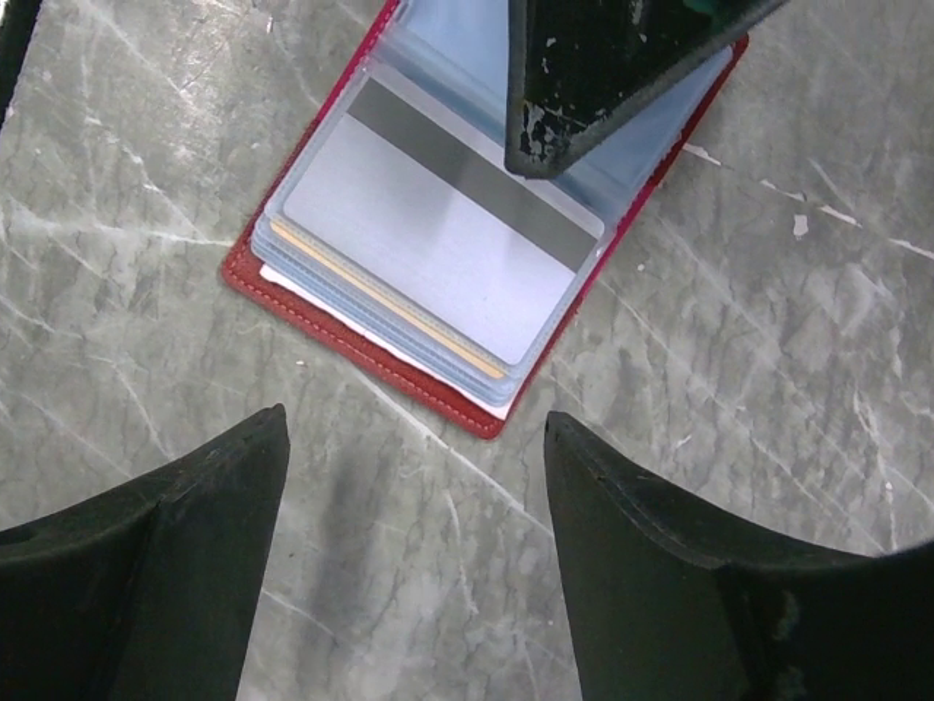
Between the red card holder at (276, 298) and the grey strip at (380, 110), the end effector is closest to the red card holder.
